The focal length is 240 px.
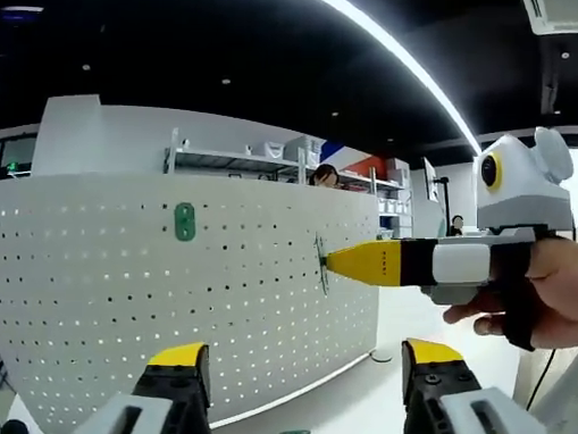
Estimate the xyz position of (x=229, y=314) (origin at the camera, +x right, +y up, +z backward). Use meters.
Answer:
(-0.080, -0.127, -0.294)

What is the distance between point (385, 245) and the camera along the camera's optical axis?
12.3 cm

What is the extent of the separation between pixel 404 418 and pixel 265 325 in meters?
0.276

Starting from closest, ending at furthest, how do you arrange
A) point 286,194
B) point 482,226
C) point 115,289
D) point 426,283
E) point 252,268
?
1. point 426,283
2. point 482,226
3. point 115,289
4. point 252,268
5. point 286,194

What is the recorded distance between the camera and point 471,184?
4376 mm

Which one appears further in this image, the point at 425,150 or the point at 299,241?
the point at 425,150

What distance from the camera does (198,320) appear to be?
0.267m

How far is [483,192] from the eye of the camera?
0.138m

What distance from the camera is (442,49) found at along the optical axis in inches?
69.40

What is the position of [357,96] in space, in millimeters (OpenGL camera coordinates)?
(894, 1657, -2878)

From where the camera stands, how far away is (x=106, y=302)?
201 mm

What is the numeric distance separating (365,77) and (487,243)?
305.4cm

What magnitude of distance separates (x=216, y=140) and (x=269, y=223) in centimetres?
284.9

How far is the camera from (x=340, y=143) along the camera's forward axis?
13.895ft

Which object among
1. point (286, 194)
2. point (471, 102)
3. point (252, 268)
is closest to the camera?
point (252, 268)

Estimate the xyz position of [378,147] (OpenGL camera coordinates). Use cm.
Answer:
(177.7, 142.7, -445.5)

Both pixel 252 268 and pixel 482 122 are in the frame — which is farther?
pixel 482 122

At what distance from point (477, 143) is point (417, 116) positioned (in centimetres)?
171.9

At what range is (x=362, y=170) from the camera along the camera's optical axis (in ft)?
15.162

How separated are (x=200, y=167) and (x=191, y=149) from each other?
21.26 inches

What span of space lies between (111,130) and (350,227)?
2881 millimetres

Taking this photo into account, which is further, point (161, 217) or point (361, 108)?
point (361, 108)

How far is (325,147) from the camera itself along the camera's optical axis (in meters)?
4.076
